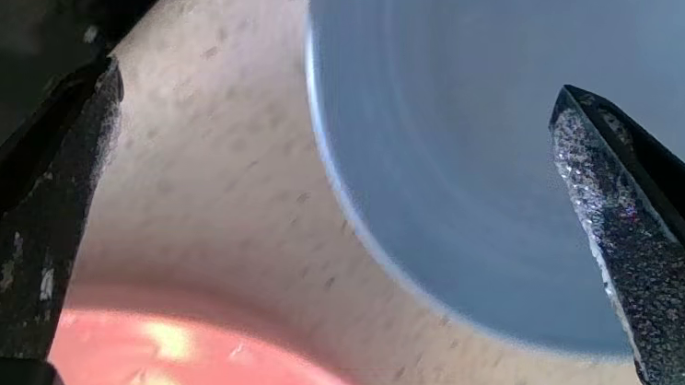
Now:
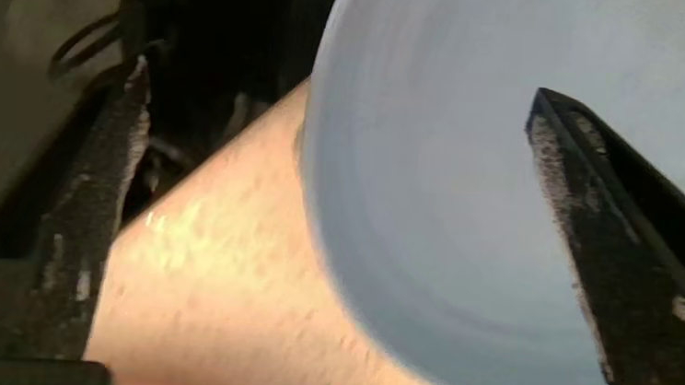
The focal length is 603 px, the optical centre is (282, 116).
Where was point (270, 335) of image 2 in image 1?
[259, 223]
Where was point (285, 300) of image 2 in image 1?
[274, 181]
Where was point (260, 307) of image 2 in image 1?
[244, 190]
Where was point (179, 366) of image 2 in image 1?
[161, 261]
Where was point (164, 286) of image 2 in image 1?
[130, 169]
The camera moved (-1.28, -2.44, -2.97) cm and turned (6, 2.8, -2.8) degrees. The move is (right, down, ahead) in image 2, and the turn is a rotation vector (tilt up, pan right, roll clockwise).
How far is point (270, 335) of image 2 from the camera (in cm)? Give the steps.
Same point in image 1: (259, 223)
Lens distortion: small
Without the rotation = (259, 223) rotated by (-6, -2.8, 2.8) degrees = (222, 288)
Parallax in x = 222 - 270 = -48 px
Pixels from centre = 222 - 282 = -60 px
Depth = (focal length × move right - pixels from centre × move ahead) / parallax = (603 × (-1.28) - (-60) × (-2.97)) / (-48) = (-771.84 - 178.2) / (-48) = -950.04 / (-48) = 19.8 cm
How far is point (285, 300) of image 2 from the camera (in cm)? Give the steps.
Same point in image 1: (274, 181)
Lens distortion: small
Without the rotation = (274, 181) rotated by (-6, -2.8, 2.8) degrees = (239, 245)
Parallax in y = 245 - 300 = -55 px
Pixels from centre = 245 - 116 = 129 px
Depth = (focal length × move down - pixels from centre × move ahead) / parallax = (603 × (-2.44) - 129 × (-2.97)) / (-55) = (-1471.32 - (-383.13)) / (-55) = -1088.19 / (-55) = 19.8 cm
